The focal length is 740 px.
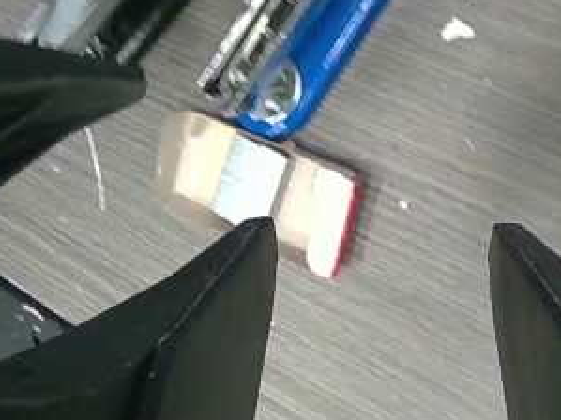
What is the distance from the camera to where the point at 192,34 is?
0.291m

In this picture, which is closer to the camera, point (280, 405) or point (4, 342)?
point (280, 405)

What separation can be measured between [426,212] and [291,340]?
8.1cm

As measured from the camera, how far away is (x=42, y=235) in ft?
1.189

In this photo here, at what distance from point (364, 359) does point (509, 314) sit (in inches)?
6.47

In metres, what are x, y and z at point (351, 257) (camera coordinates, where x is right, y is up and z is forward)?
(0.027, -0.017, 0.273)

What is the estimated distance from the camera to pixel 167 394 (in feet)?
0.273

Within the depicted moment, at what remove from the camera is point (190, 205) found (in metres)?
0.306

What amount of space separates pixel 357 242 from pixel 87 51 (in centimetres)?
12.7

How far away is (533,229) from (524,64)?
5.4cm

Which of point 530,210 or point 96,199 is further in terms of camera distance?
point 96,199

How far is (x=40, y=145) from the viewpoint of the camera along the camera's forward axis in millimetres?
234

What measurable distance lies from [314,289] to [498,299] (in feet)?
0.510

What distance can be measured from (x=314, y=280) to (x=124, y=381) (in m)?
0.213

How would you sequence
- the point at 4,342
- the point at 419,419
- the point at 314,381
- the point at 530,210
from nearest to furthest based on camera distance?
the point at 530,210 → the point at 419,419 → the point at 314,381 → the point at 4,342

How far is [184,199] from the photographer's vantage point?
30.6cm

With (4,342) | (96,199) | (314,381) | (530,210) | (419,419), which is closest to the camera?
(530,210)

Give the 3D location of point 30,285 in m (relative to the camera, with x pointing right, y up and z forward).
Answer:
(-0.116, -0.035, 0.374)

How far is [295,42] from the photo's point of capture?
24.5 cm

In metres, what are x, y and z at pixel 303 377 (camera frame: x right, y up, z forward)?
(0.010, -0.066, 0.298)

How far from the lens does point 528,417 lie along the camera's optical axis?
10.7cm

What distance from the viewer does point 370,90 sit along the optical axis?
0.254 m

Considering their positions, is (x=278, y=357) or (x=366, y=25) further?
(x=278, y=357)
